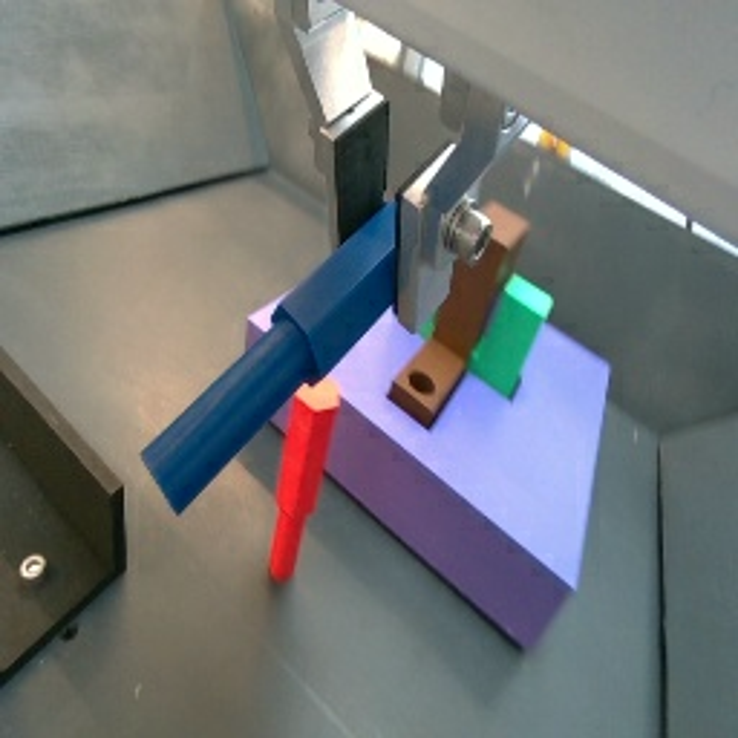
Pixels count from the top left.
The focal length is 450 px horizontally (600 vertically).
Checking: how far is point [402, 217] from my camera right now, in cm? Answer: Looks like 12.8 cm.
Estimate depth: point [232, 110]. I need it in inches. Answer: About 22.9 in from the camera.
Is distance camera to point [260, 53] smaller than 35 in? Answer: Yes.
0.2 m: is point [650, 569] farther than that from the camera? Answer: Yes.
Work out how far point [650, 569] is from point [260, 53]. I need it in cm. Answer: Best guess: 62.3 cm.
